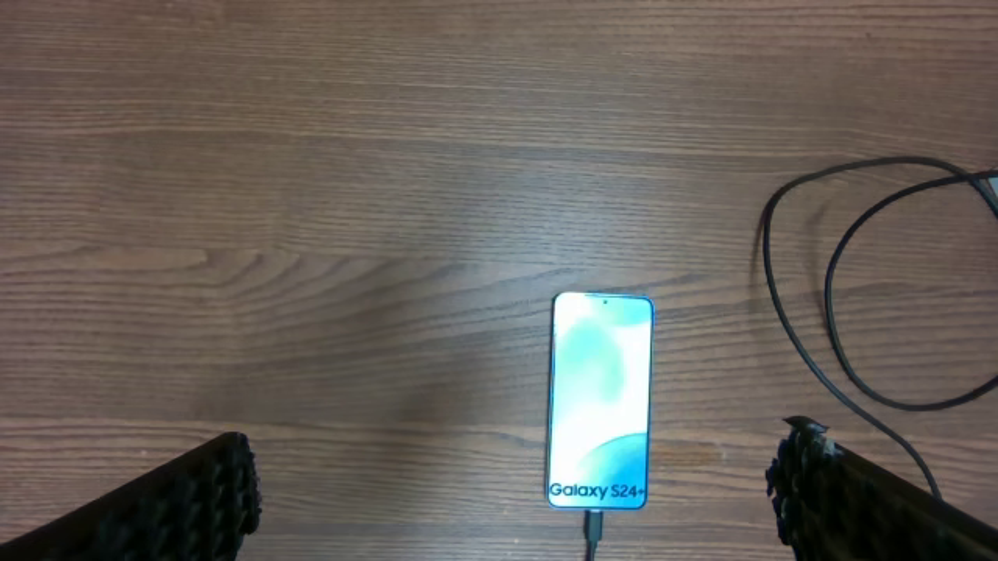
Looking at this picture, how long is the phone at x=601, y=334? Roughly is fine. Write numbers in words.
sixteen centimetres
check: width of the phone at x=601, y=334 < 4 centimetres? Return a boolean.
false
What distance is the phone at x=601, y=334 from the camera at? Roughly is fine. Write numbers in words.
thirty-seven centimetres
